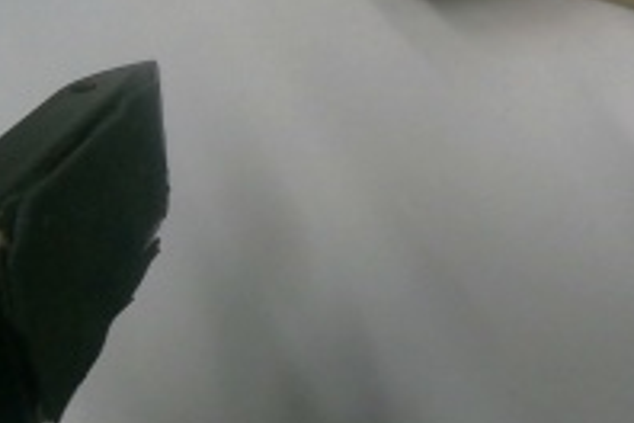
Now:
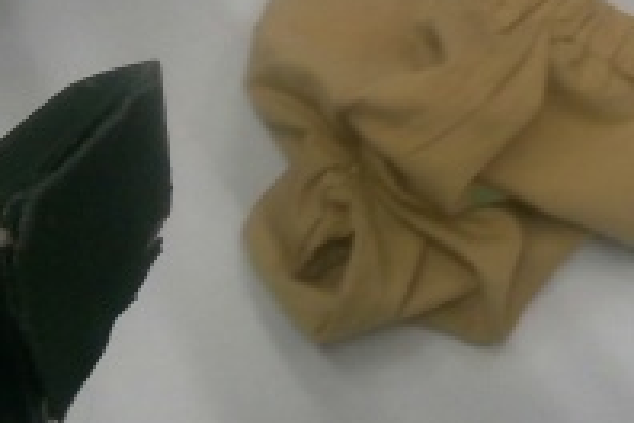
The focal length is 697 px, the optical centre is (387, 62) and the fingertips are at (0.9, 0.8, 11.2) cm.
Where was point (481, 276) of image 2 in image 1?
out of view
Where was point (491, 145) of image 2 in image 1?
out of view
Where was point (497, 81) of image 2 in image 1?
out of view
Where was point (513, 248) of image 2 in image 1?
out of view
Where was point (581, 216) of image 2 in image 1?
out of view
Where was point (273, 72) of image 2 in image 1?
out of view
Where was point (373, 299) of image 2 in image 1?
out of view
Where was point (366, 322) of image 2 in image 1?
out of view
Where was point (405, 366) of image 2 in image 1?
[551, 32]
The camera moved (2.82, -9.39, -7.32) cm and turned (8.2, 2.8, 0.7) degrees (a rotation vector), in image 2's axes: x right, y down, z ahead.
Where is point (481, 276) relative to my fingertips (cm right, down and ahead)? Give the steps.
Match in image 1: out of view, so can't triangulate
Depth ≈ 25.4 cm
Right of the camera = (x − centre x) × depth ÷ focal length = (481 − 387) × 25.4 ÷ 697 = 3.4 cm
Down from the camera = (y − centre y) × depth ÷ focal length = (276 − 62) × 25.4 ÷ 697 = 7.8 cm
Offset = (right, down, depth) − fingertips = (3.4, 7.8, 25.4) − (0.9, 0.8, 11.2) = (2.5, 7.0, 14.2) cm
Between the fingers? no
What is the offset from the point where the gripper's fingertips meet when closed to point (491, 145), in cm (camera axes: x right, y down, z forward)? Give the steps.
Match in image 1: out of view, so can't triangulate
Depth ≈ 24.6 cm
Right of the camera = (x − centre x) × depth ÷ focal length = (491 − 387) × 24.6 ÷ 697 = 3.7 cm
Down from the camera = (y − centre y) × depth ÷ focal length = (145 − 62) × 24.6 ÷ 697 = 2.9 cm
Offset = (right, down, depth) − fingertips = (3.7, 2.9, 24.6) − (0.9, 0.8, 11.2) = (2.8, 2.1, 13.4) cm
Between the fingers? no
